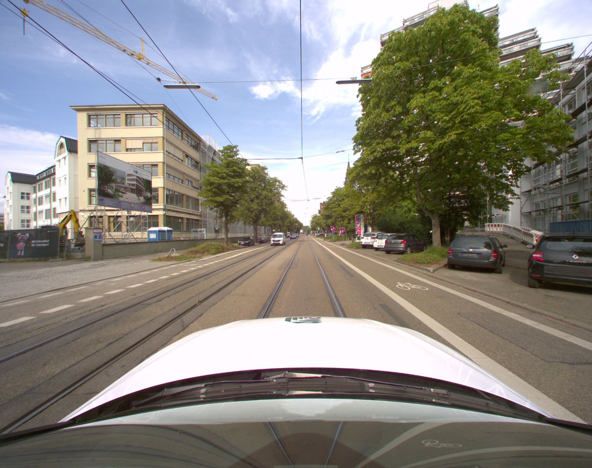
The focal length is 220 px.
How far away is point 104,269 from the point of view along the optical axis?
1091 cm

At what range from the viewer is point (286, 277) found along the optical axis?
7663mm

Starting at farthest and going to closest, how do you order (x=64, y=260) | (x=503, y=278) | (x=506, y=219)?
(x=506, y=219)
(x=64, y=260)
(x=503, y=278)

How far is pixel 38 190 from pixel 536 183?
108m

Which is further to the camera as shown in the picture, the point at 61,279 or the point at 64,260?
the point at 64,260

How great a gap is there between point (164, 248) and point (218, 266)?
475 inches

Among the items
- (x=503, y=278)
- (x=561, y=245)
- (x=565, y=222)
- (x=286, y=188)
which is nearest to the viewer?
(x=561, y=245)

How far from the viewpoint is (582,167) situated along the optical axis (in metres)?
15.2

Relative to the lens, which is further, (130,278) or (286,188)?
(286,188)

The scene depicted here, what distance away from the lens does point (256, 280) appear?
7349 millimetres

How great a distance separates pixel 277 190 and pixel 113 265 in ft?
84.6

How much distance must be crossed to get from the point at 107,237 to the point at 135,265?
4.41m

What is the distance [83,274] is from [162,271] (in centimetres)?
305

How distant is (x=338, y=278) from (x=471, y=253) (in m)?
5.29

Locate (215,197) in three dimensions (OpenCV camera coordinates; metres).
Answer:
(-8.58, -3.53, 22.32)

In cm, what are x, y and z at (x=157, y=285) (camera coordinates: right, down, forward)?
(-443, 163, 685)

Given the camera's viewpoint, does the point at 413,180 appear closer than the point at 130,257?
Yes

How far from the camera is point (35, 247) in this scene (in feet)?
44.8

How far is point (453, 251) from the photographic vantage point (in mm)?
8726

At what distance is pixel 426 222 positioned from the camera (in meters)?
20.6

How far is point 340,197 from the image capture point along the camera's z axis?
43.0m

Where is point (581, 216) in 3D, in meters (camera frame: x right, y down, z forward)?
(19.55, -1.12, 15.41)

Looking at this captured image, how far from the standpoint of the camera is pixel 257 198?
122ft
